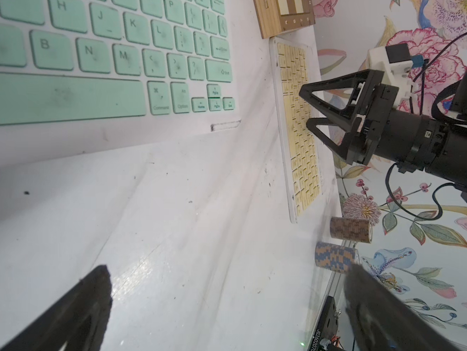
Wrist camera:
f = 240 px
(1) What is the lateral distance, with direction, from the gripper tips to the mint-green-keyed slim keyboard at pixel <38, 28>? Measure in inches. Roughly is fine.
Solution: 3 in left to line up with the mint-green-keyed slim keyboard at pixel <38, 28>.
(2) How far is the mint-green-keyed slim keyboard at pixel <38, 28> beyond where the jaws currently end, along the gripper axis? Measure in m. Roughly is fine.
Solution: Approximately 0.05 m.
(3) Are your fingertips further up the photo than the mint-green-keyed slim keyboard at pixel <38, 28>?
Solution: No.
